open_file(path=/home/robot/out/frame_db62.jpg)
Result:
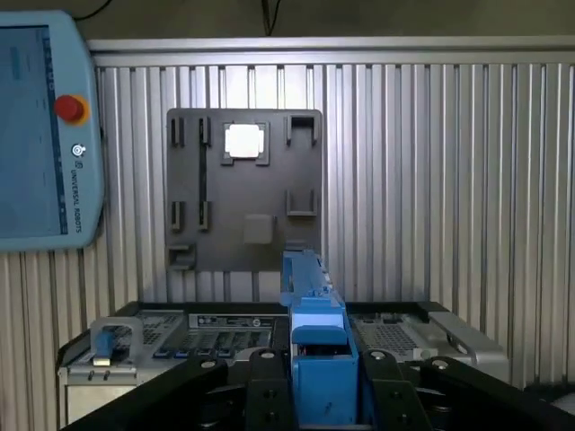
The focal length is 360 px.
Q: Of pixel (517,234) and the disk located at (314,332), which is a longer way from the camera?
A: pixel (517,234)
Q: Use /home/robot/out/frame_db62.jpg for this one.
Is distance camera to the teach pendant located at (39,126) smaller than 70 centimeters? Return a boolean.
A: true
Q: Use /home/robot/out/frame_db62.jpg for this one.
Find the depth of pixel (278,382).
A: around 9.3 centimeters
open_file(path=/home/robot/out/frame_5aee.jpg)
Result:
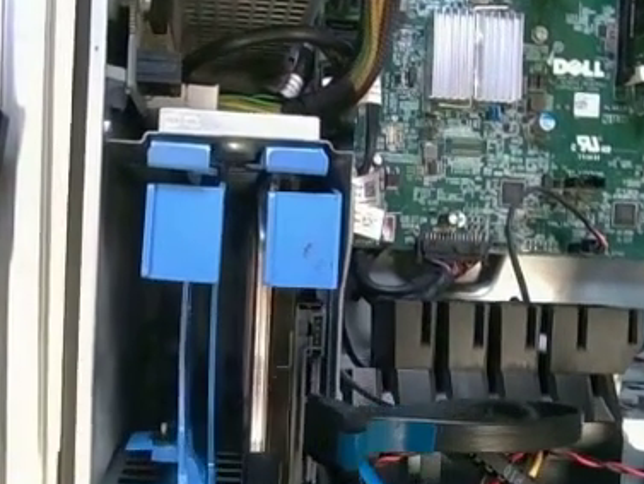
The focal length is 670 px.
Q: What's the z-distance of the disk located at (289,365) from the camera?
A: around 19.4 centimeters
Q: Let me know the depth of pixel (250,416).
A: around 19.6 centimeters
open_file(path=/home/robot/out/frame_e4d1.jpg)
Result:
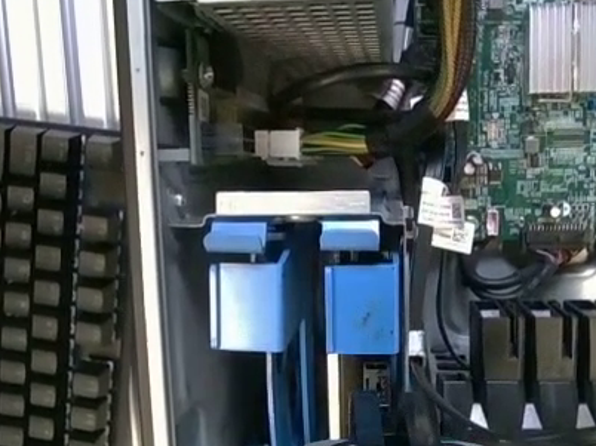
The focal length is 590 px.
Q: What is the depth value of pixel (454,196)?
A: around 23.1 centimeters
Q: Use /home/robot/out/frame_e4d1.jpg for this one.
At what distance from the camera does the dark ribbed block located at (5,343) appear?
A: around 33.2 centimeters
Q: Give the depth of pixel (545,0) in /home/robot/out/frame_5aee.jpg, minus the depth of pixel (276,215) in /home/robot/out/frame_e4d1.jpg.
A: 17.7 centimeters
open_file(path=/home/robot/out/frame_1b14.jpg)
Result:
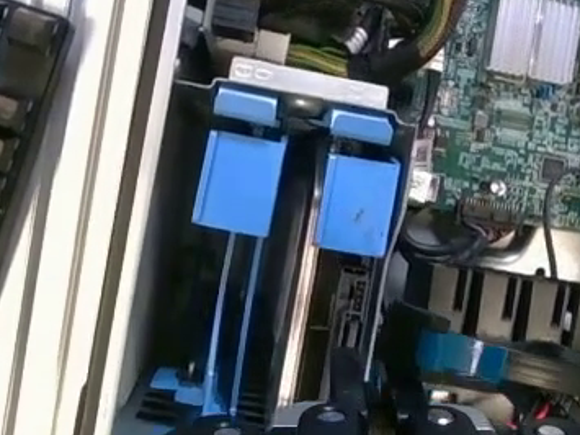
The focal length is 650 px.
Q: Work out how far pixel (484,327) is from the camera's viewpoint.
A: around 25.1 centimeters
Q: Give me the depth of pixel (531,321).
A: around 25.2 centimeters
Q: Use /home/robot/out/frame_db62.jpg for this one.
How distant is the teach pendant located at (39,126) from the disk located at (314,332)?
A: around 47.7 centimeters
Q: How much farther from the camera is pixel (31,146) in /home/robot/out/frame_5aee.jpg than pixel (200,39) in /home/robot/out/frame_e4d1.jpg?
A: 14.0 centimeters
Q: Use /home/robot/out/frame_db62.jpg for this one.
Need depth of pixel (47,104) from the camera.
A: around 43.6 centimeters
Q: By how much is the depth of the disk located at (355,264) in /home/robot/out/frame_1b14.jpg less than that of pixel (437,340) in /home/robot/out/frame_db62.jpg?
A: 19.7 centimeters
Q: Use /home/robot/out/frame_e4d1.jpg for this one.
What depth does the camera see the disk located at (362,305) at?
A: around 16.9 centimeters
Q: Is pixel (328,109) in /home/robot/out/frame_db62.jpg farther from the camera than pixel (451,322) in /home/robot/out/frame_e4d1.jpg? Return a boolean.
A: true
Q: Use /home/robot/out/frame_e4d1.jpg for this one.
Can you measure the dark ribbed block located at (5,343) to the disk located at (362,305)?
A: around 24.6 centimeters
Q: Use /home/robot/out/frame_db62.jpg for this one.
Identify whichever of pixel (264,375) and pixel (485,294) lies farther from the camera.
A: pixel (485,294)
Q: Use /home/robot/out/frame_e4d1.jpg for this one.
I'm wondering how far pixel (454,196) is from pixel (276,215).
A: around 9.1 centimeters
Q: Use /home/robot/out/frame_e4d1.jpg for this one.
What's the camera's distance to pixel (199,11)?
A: around 16.9 centimeters
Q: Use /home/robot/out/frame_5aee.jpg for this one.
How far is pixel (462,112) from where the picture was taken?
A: around 34.1 centimeters
